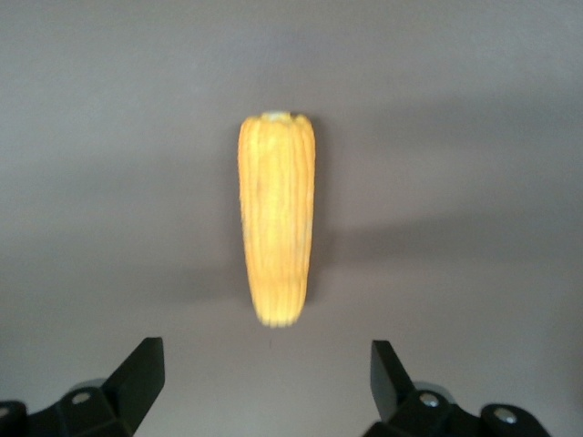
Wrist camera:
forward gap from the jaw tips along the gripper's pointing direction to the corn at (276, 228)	70 mm.
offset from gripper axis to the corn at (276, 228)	Right by 0 mm, up by 46 mm.
